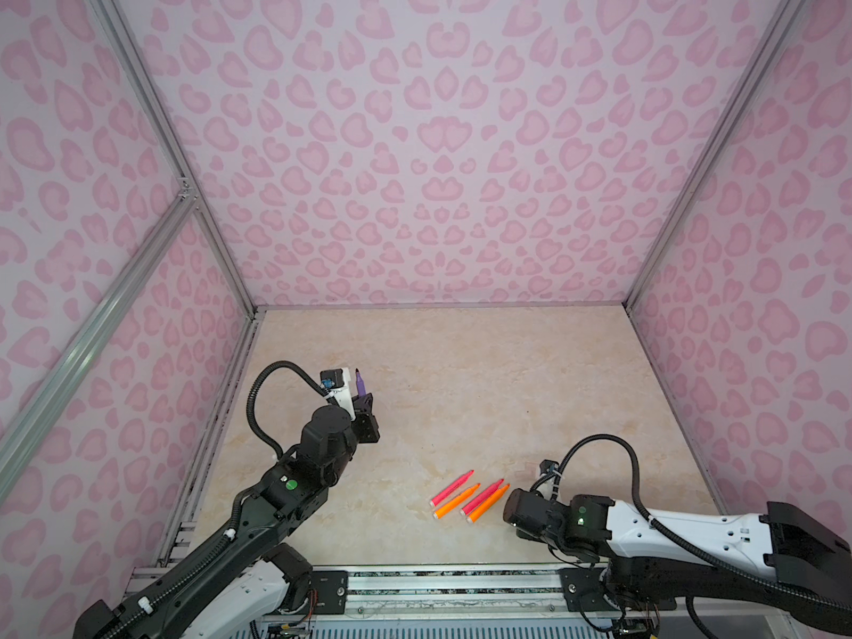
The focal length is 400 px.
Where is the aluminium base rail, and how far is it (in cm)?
(401, 603), 73.9 cm
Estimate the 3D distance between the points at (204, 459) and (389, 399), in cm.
46.4
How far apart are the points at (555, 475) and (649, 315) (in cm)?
70.7
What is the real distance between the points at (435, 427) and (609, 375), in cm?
49.3
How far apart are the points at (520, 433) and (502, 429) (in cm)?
4.3
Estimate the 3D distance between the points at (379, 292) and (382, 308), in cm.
5.1
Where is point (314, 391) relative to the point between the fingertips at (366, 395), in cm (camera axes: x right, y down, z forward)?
-6.4, -2.7, -14.5
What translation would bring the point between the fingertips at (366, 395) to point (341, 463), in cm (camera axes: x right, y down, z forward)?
-1.7, 8.2, -16.3
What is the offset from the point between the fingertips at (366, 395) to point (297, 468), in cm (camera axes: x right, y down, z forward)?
-7.9, 8.4, -18.4
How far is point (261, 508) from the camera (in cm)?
52.4
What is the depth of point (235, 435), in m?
0.966
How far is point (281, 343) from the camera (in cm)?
116.2
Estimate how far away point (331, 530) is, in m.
0.831
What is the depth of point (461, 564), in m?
0.784
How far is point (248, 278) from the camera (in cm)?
118.2
